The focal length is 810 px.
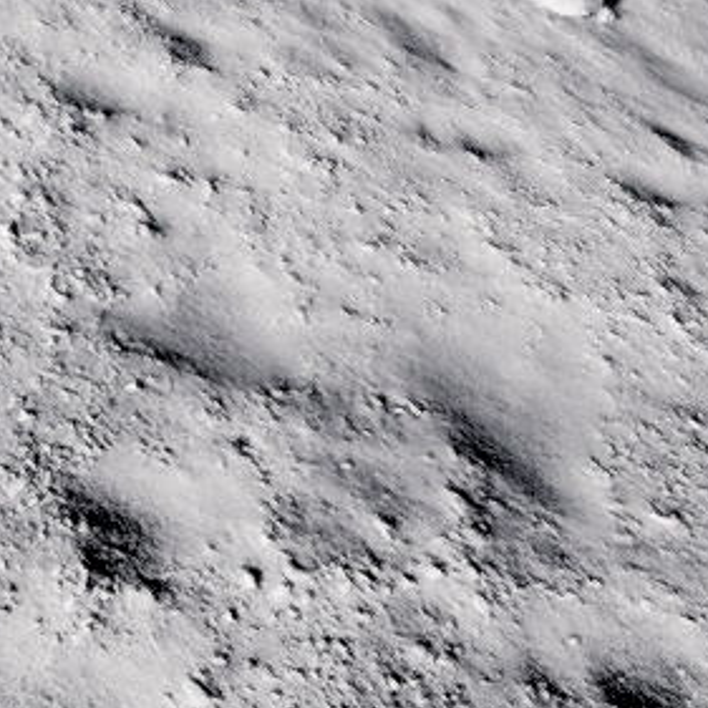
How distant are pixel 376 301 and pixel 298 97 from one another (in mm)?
2107

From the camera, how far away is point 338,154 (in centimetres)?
580

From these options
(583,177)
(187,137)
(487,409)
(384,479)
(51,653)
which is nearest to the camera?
(51,653)

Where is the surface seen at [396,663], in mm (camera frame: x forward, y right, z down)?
(3204, 179, 1288)

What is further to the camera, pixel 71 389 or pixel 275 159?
pixel 275 159

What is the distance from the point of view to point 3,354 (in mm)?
4030

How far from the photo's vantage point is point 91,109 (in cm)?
555

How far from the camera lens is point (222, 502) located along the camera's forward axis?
3.63m

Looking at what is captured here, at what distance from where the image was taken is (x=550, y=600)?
356cm

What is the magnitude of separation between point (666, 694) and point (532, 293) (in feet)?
8.73

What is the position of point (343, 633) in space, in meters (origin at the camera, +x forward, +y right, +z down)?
(3.26, -0.04, 1.18)

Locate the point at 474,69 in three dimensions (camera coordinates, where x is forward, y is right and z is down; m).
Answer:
(7.04, 1.03, -2.35)

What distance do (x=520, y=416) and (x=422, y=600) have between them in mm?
1370

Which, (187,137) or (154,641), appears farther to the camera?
(187,137)

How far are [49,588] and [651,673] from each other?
258 cm

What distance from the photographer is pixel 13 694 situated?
2863 millimetres

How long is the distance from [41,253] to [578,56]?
5443 millimetres

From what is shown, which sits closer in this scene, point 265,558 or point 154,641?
point 154,641

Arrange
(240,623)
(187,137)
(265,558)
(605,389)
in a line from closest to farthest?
1. (240,623)
2. (265,558)
3. (605,389)
4. (187,137)

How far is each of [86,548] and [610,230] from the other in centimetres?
425

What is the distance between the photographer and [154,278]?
4.63 m

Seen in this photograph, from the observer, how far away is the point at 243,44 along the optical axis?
652cm

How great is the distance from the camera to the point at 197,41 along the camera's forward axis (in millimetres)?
6402
